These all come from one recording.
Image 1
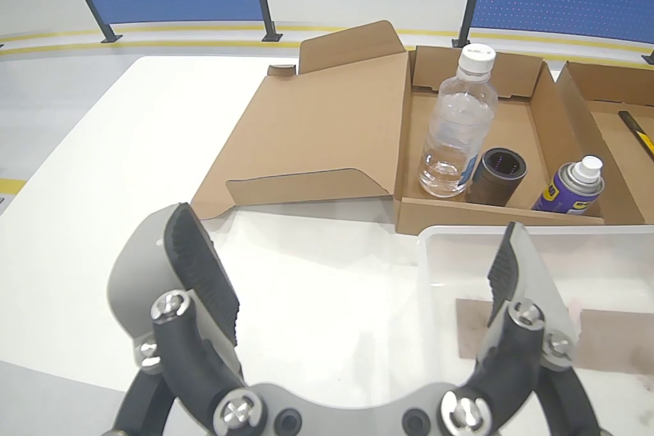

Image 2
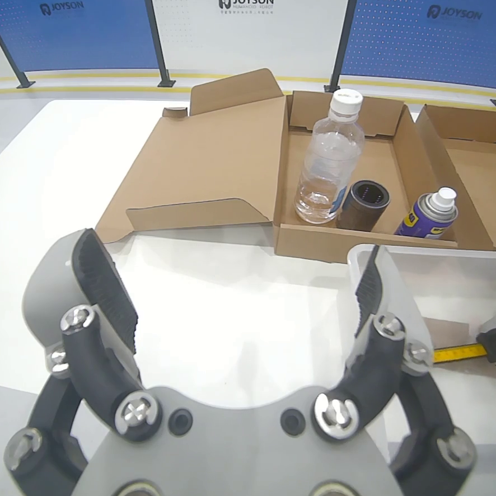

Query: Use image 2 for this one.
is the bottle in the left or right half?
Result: right
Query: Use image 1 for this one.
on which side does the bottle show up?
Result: right
